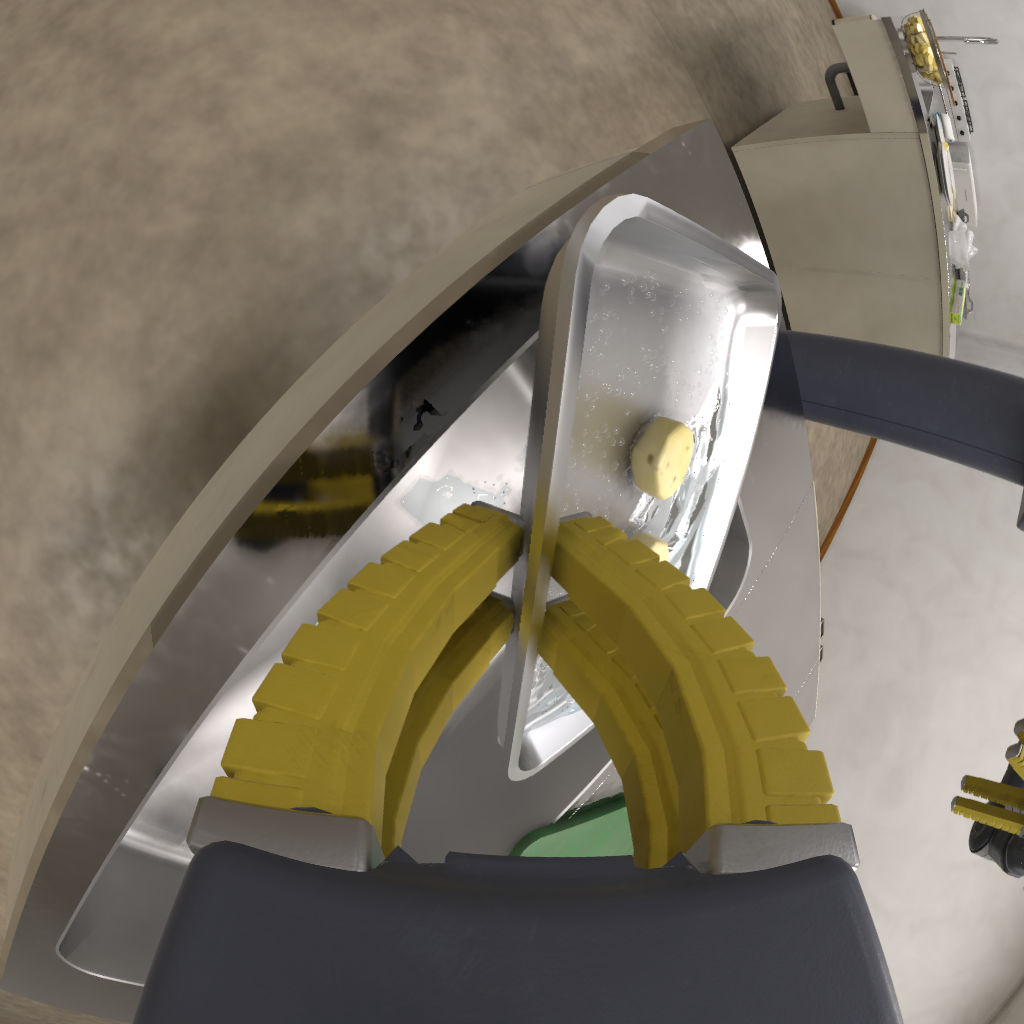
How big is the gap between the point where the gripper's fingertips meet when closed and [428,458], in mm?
238

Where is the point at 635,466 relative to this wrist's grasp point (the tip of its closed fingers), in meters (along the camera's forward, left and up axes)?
(0.021, -0.041, 0.036)

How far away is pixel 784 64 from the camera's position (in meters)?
1.32

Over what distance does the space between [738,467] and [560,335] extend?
163 millimetres

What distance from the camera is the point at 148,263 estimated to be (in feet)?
1.93

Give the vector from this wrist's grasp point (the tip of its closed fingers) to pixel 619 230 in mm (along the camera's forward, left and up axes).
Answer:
(-40, -24, 93)

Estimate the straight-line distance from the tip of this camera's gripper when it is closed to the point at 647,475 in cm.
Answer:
5.9

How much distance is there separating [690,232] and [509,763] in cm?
19.2

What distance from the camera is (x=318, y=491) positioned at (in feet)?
0.52

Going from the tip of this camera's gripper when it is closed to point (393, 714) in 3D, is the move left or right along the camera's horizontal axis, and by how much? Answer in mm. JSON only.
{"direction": "left", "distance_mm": 24}

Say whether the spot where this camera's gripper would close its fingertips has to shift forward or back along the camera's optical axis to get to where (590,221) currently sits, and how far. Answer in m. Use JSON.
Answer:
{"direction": "back", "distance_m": 0.060}

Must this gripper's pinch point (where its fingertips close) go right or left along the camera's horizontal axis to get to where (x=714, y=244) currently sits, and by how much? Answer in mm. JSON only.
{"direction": "right", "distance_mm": 59}

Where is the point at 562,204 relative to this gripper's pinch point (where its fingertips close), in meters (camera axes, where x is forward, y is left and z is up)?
(0.044, -0.020, 0.167)

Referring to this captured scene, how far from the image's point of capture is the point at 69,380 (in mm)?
565

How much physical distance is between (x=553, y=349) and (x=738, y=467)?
0.16 metres

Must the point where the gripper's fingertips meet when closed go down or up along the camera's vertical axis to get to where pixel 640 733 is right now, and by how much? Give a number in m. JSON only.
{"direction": "down", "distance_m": 0.034}

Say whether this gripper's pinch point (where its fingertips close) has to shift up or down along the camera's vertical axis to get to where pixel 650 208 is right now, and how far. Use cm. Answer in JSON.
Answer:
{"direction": "up", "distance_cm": 9.5}

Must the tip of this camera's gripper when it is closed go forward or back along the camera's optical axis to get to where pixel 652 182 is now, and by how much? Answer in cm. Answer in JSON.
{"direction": "forward", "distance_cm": 4.7}

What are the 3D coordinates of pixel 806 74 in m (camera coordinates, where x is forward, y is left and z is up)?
(1.435, -1.681, 2.497)

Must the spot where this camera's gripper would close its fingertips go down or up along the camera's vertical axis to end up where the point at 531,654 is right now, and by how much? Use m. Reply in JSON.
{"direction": "down", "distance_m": 0.023}
